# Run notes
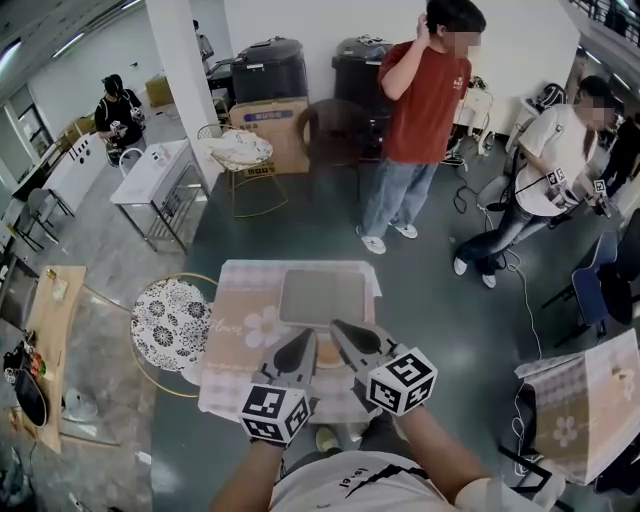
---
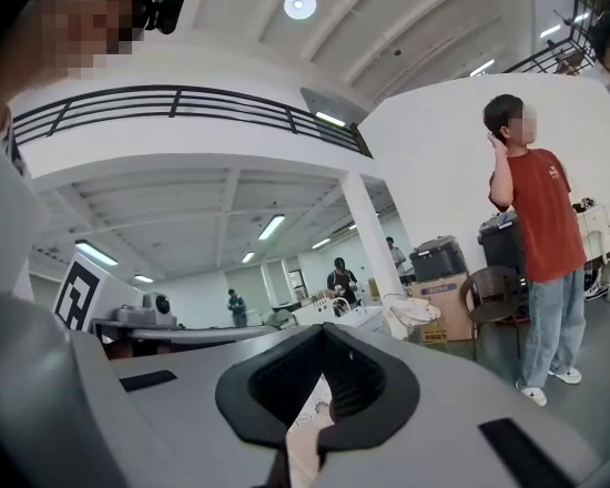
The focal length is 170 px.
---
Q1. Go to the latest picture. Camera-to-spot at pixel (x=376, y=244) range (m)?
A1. 1.88 m

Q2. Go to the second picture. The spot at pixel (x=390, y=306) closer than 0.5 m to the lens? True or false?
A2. false

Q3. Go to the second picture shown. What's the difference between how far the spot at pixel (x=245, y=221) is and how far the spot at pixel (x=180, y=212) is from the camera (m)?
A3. 1.06 m

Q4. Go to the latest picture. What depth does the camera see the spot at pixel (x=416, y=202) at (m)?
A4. 2.15 m

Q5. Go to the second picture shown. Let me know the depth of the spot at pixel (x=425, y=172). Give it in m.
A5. 1.95 m

